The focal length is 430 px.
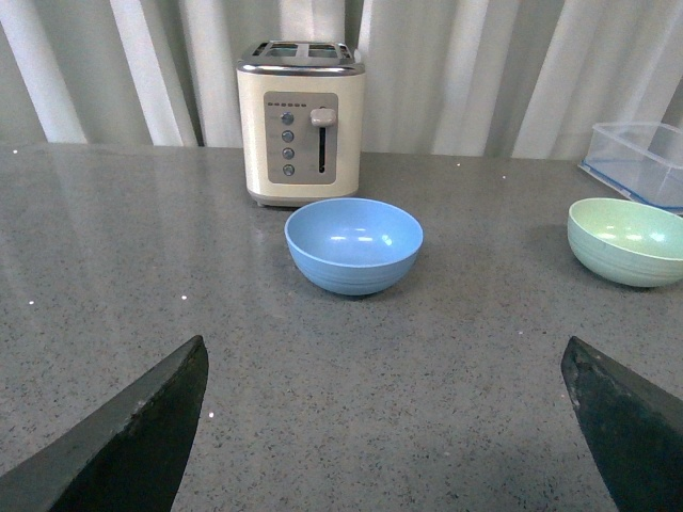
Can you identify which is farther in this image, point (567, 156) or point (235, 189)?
point (567, 156)

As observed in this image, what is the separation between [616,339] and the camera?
377 millimetres

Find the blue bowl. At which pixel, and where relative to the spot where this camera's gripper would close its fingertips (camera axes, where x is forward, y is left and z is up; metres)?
(352,243), offset (0.375, -0.004, 0.042)

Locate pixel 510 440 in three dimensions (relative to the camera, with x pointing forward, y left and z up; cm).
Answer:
(28.8, -11.5, -12.1)

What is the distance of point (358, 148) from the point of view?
53.4 centimetres

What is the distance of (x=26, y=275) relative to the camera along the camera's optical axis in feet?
1.427

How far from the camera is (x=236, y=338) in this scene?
0.366 m

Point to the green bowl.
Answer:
(629, 240)

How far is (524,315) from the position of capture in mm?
402

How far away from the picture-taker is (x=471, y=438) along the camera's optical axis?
11.34 inches

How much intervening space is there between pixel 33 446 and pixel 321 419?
0.615 ft

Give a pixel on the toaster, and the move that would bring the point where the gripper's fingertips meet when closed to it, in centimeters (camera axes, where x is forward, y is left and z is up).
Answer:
(301, 122), offset (39.7, 5.5, 18.6)

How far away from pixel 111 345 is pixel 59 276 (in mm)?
139

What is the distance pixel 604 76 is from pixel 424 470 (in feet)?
2.453

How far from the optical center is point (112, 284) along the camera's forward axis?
0.426 metres

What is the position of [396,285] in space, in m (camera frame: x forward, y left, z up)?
(0.442, -0.057, -0.024)

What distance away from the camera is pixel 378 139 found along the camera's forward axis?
0.773 m

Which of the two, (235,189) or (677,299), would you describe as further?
(235,189)

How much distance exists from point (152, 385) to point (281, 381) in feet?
0.846

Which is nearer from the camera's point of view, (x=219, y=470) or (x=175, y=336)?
(x=219, y=470)
